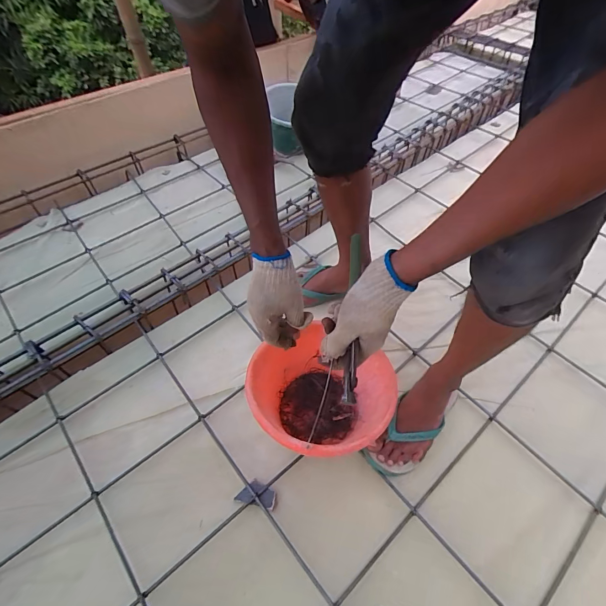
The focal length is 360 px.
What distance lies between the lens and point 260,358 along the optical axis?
0.63 m

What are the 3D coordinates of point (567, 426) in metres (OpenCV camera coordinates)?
(0.551, 0.258, 0.742)

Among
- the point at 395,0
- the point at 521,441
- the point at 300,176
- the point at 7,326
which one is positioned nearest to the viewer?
the point at 395,0

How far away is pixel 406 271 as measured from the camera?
0.39 m

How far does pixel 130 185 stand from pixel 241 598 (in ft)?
4.12

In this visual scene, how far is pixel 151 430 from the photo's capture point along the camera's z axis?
69.4 centimetres

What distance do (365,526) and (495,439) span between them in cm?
32.0

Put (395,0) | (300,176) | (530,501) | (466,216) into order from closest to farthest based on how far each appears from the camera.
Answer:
1. (466,216)
2. (395,0)
3. (530,501)
4. (300,176)

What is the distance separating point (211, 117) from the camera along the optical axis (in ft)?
1.44

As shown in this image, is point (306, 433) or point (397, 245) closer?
point (306, 433)

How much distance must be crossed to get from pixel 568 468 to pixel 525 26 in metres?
2.38

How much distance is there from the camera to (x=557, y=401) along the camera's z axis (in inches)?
30.55

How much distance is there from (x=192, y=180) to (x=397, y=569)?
4.142ft

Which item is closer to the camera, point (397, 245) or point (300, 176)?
point (397, 245)

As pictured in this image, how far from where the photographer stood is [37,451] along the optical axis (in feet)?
2.13

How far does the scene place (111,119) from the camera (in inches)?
50.90

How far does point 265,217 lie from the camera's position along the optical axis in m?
0.49

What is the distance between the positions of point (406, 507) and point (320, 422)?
0.21 meters

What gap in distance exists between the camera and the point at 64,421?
2.217 feet

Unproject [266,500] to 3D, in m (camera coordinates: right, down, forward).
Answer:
(-0.065, 0.352, 0.636)

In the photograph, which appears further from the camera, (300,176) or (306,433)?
(300,176)

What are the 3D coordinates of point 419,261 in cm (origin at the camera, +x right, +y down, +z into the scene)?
(12.6, -4.5, 38.5)

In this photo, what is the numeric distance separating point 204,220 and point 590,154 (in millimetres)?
1018
